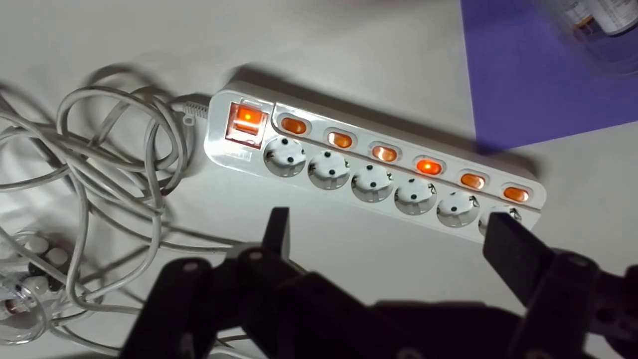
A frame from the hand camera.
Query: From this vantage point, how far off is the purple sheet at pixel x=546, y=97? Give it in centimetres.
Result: 32.8 centimetres
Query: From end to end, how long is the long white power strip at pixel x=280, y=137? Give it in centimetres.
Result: 31.2 centimetres
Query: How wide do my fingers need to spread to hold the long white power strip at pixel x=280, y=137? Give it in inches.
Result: 3.1 inches
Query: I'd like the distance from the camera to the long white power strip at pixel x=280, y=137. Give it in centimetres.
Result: 32.3 centimetres
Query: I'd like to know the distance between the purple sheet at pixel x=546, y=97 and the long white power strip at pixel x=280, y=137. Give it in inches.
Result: 9.5 inches
